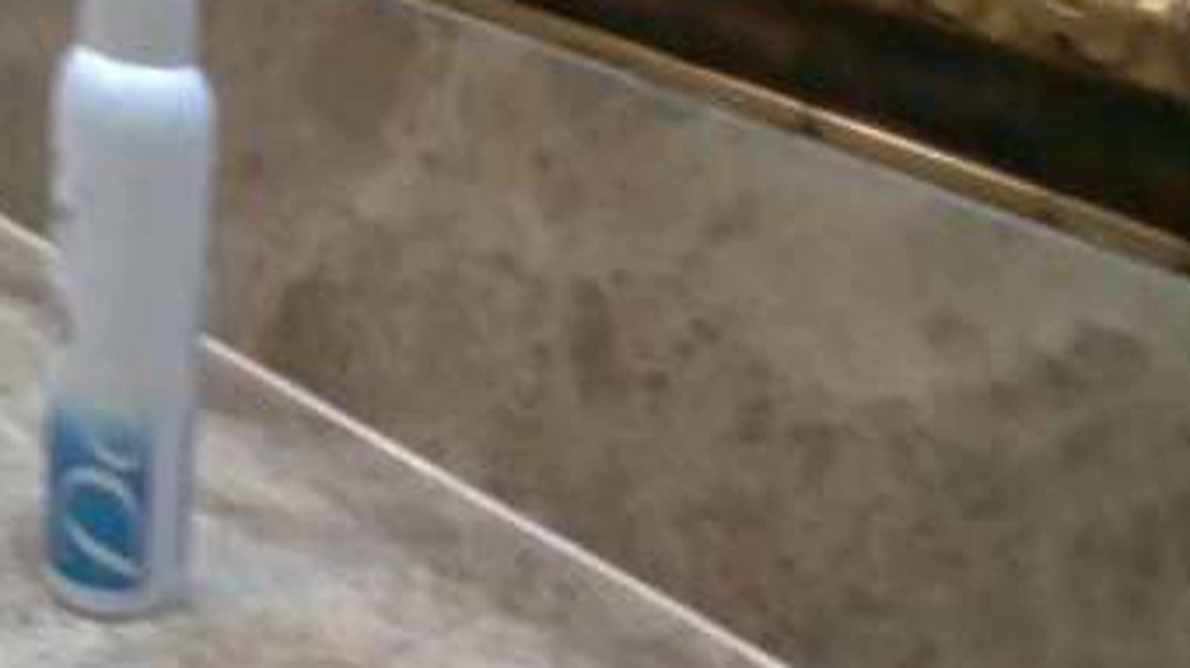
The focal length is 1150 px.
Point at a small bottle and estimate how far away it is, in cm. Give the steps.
Location: (124, 257)
Opposite edges: (57, 250), (207, 254)
Size in pixels = √((207 - 57)² + (254 - 250)²) = 150 px
Real size ≈ 3.6 cm
Depth = focal length · real size / size in pixels = 1150 · 3.6 / 150 = 27.6 cm
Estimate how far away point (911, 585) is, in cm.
34.4
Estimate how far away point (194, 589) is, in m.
0.332
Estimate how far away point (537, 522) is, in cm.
40.8
